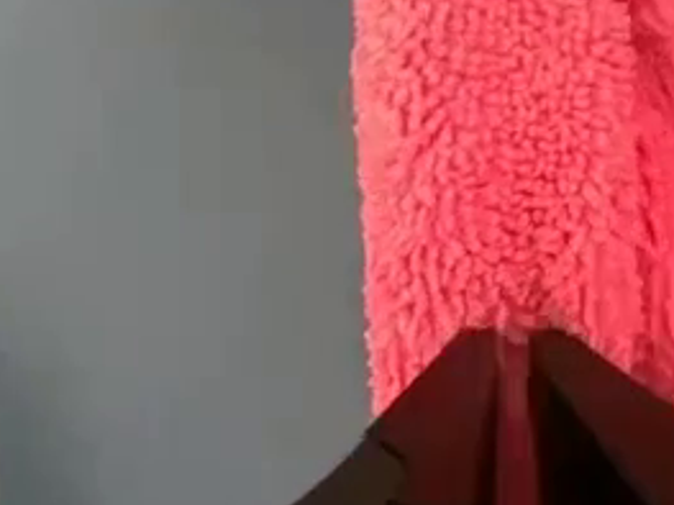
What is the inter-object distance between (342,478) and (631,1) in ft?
0.277

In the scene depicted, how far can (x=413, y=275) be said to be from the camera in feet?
0.364

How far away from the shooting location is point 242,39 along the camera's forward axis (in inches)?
7.02

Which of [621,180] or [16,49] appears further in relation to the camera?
[16,49]

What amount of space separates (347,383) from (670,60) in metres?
0.074

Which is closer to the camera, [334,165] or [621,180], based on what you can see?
[621,180]

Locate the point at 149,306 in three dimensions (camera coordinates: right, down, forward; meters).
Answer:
(-0.037, 0.011, 0.173)

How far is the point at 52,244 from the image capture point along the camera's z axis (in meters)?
0.191

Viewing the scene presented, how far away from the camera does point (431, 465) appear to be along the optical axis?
0.226ft

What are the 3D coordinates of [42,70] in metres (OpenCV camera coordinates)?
(-0.071, -0.044, 0.209)

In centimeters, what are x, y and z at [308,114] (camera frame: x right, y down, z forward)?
(-0.5, -2.7, 16.4)

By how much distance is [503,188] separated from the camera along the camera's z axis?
4.31 inches

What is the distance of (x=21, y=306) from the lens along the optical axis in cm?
19.1

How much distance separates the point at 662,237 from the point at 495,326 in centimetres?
2.6

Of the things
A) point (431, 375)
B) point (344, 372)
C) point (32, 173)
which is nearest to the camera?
point (431, 375)

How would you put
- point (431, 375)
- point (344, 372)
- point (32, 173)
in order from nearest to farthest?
point (431, 375)
point (344, 372)
point (32, 173)

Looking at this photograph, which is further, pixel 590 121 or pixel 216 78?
pixel 216 78

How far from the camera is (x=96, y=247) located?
185 mm

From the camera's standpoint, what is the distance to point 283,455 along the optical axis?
14.7 cm

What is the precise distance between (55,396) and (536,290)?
114 millimetres

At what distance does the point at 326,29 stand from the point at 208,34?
3.1cm

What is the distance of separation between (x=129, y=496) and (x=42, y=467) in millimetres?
24

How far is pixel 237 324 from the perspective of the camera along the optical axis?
0.527 ft
